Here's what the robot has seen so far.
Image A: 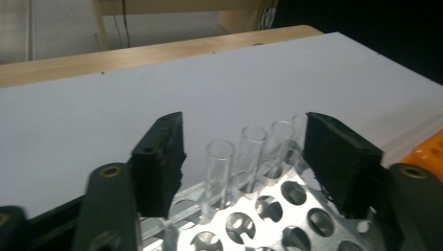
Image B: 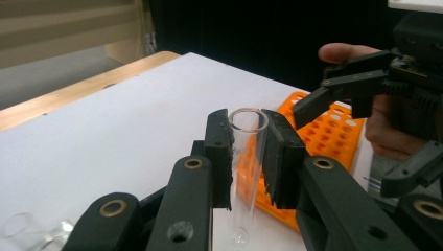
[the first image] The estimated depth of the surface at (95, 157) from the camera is 9.3 inches.
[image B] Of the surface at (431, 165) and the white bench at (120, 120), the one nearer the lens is the surface at (431, 165).
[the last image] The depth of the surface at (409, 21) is 6.8 inches.
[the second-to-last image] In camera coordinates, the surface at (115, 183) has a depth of 2.5 inches.
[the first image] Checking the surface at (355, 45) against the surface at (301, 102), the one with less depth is the surface at (301, 102).
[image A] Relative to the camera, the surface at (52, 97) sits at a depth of 11.5 inches.
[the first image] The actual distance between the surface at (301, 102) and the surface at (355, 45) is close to 13.4 inches.
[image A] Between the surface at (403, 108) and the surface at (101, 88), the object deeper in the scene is the surface at (403, 108).
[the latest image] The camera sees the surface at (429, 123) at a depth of 7.3 inches.
